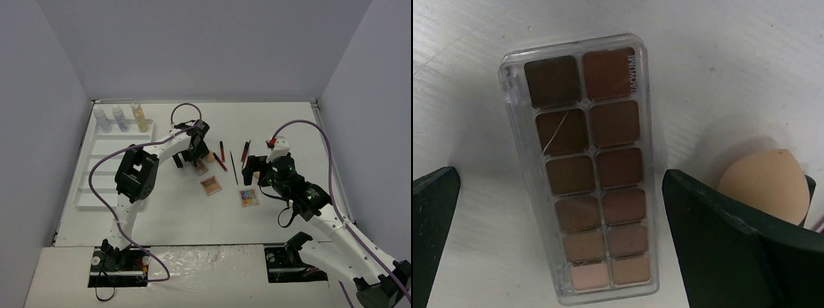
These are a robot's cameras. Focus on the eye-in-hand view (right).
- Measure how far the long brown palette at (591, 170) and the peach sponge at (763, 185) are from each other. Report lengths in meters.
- approx 0.066 metres
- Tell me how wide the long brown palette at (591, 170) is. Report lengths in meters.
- Close to 0.054 metres.
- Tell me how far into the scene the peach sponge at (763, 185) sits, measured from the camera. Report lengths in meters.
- 0.130 metres or so.
